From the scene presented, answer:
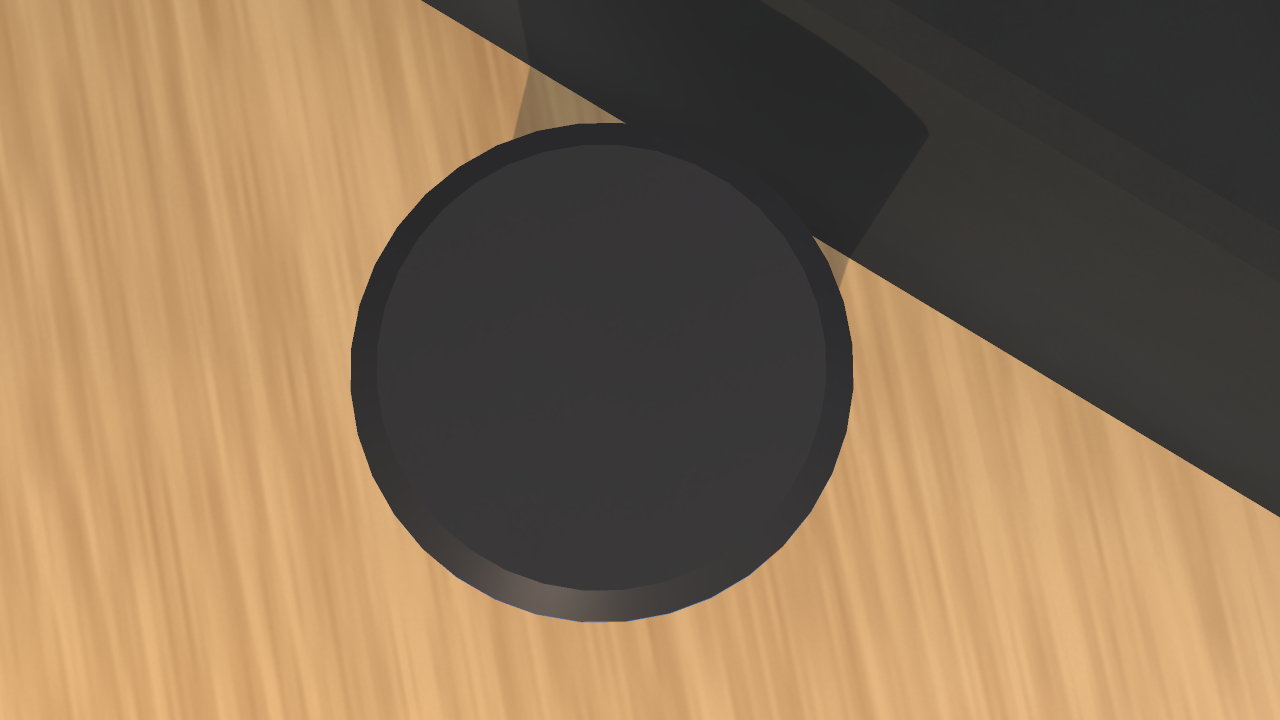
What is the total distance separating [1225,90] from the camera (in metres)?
0.36

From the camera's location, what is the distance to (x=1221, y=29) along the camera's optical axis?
0.36 metres

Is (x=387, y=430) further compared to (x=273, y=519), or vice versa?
(x=273, y=519)

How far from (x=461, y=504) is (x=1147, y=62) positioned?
19.6 centimetres

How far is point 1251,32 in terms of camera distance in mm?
360

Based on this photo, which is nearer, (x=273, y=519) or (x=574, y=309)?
(x=574, y=309)

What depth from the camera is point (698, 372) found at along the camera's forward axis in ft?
0.76

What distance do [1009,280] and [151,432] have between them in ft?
0.55

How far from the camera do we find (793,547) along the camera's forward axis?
0.35 m

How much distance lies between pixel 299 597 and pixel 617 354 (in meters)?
0.14

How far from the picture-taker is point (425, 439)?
22.9 cm

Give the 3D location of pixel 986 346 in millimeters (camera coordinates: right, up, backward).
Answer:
(69, 3, -354)

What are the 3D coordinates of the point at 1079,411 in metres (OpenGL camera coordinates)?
(0.087, -0.010, -0.353)

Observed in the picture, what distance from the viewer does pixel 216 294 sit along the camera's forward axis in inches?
13.97

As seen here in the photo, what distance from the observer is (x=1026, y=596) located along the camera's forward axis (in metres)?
0.35

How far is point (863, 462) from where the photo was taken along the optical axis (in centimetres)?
35.1

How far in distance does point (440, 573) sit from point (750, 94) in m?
0.12

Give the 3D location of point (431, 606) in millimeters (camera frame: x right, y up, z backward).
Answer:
(-40, -48, -347)

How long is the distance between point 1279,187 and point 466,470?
0.662ft

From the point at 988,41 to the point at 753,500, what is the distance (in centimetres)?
16.4
